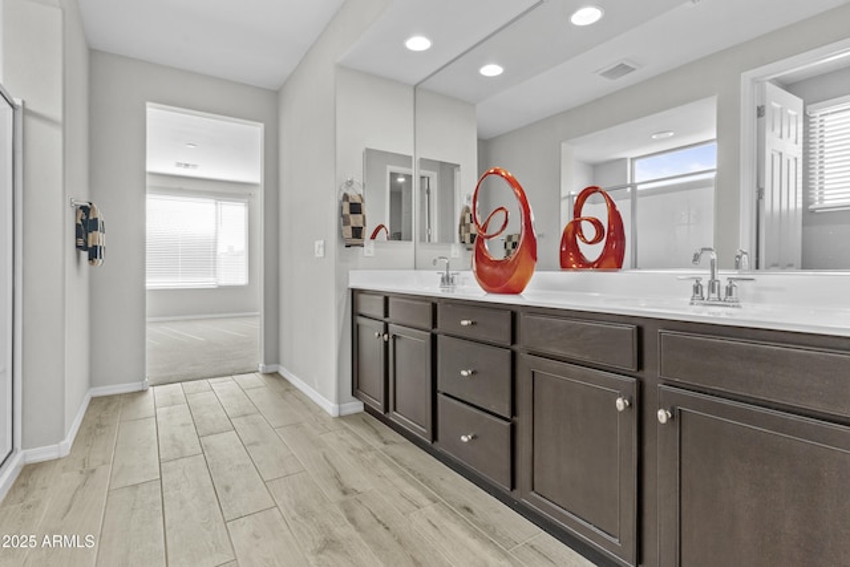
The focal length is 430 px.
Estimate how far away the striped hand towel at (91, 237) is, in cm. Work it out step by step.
Edge pixels: (90, 202), (90, 264)
Real size ≈ 37.5 cm
Apparent size = 264 - 202 = 62 px
Distance = focal length × real size / apparent size = 430 × 37.5 / 62 = 260.1 cm
